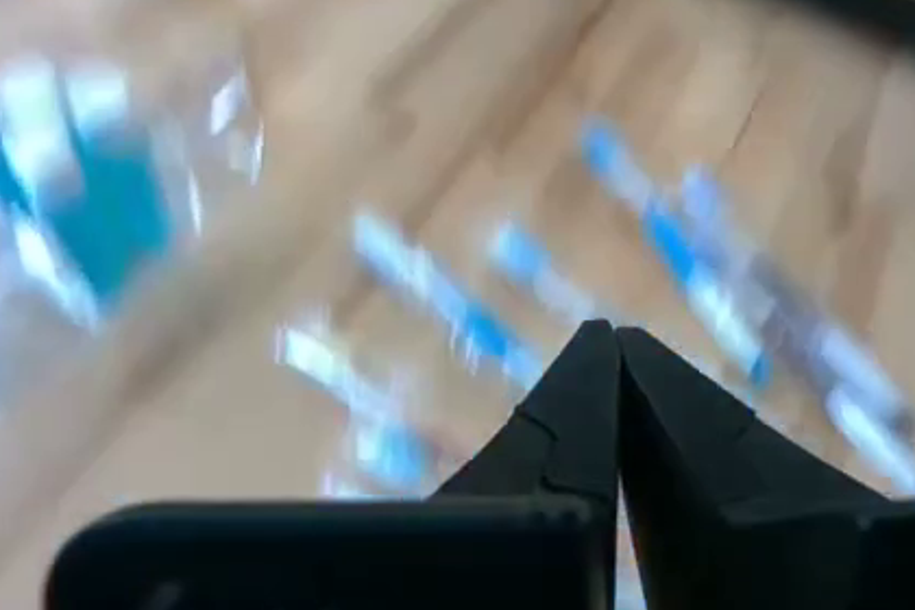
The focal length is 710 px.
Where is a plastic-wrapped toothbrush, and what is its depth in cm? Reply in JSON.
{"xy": [713, 303], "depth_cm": 38.7}
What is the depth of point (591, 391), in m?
0.081
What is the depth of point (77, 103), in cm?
28.0
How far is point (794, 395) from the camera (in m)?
0.365
